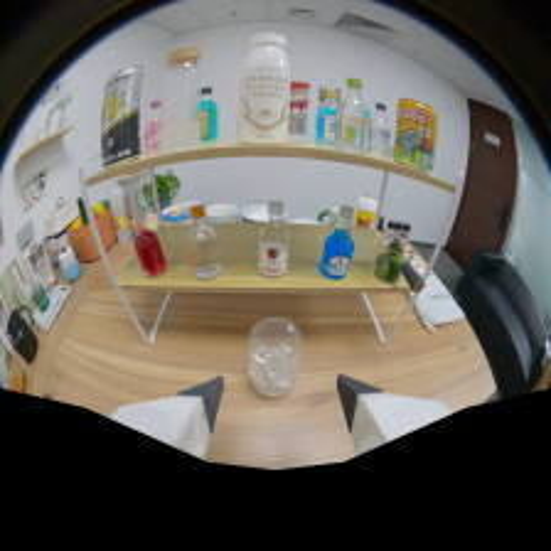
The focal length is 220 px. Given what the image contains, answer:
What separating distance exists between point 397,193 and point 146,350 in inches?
97.35

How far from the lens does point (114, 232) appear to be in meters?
0.65

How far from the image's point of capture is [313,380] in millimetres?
331

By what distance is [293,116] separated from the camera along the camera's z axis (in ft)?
4.91

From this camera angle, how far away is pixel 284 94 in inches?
5.95

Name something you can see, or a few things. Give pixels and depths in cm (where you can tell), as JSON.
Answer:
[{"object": "wooden tabletop", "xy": [124, 357], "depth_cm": 32.5}, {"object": "clear bottle", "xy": [205, 249]}, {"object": "clear drinking glass", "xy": [274, 355]}, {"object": "red-and-white label", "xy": [274, 247], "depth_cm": 25.7}, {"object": "yellow package", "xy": [416, 134], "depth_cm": 15.5}, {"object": "cork-coloured lid", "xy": [185, 55]}]

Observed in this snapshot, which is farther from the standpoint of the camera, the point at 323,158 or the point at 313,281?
the point at 313,281

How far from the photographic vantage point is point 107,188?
93.3 centimetres

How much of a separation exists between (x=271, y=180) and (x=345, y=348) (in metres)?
1.82

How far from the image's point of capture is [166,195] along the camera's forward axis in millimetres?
1259

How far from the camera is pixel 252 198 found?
1965 millimetres

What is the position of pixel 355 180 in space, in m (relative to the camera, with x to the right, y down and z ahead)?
(0.789, -0.955, 1.875)

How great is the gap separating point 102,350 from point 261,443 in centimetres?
37.3

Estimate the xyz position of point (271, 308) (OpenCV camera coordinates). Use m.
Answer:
(-0.008, 0.068, 0.461)

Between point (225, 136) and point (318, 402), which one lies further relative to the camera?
point (225, 136)

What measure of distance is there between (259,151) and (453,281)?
2.60 m

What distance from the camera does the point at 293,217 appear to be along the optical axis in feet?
6.95

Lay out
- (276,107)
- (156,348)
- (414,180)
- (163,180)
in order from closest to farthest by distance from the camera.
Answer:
(276,107) → (156,348) → (163,180) → (414,180)
